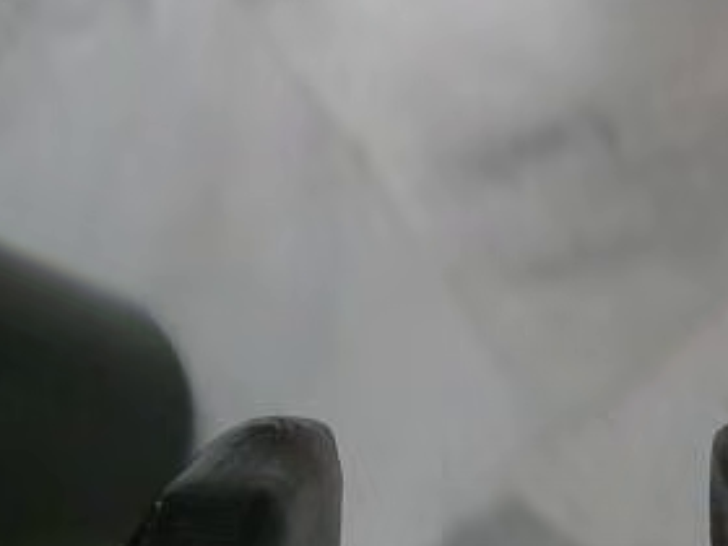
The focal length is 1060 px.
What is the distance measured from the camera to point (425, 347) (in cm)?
73.1

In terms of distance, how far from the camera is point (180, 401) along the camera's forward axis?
777 millimetres

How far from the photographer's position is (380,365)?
0.742 m

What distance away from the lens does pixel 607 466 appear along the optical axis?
0.666 metres

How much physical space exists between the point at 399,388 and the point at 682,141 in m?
0.253

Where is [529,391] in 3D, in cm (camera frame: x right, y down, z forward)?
(11.0, 7.9, 69.5)

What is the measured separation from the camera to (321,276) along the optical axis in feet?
2.544

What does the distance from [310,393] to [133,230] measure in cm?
20.0

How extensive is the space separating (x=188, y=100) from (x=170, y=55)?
40 millimetres

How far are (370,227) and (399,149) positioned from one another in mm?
60

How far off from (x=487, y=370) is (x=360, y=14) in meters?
0.288

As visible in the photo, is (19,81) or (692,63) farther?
(19,81)

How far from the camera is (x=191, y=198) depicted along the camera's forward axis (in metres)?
0.828

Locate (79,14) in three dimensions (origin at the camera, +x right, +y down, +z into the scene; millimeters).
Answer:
(-225, -204, 885)

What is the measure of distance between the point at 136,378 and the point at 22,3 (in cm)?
36.1

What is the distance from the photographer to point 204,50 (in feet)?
2.773

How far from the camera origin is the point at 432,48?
2.560ft

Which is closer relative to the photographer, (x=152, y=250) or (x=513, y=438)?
(x=513, y=438)

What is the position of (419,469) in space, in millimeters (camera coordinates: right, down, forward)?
(38, 135, 714)

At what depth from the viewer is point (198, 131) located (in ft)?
2.741
